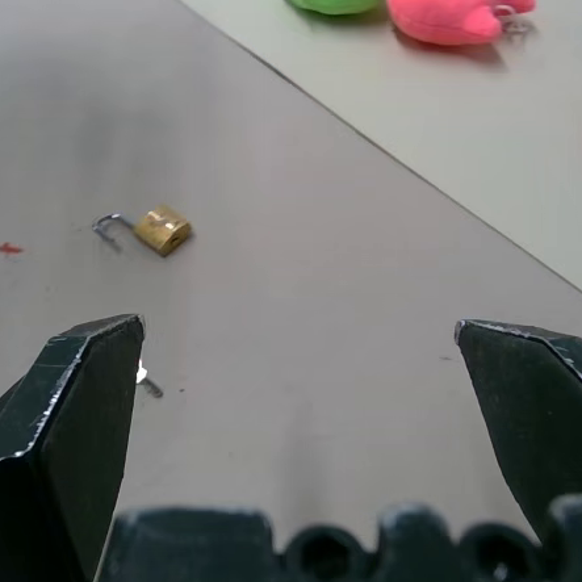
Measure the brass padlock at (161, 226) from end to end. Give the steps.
Real size ≈ 2.5 cm
Endpoints: (147, 212), (179, 245)
Size in the image = √((179 - 147)² + (245 - 212)²) = 46 px
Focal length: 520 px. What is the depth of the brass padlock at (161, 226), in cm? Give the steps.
Distance from the camera = focal length · real size / size in the image = 520 · 2.5 / 46 = 28.3 cm
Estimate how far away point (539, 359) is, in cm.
7.6
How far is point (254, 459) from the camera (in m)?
0.206
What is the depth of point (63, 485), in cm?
6.2
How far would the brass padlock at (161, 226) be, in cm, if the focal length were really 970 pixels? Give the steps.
Distance from the camera = focal length · real size / size in the image = 970 · 2.5 / 46 = 52.7 cm
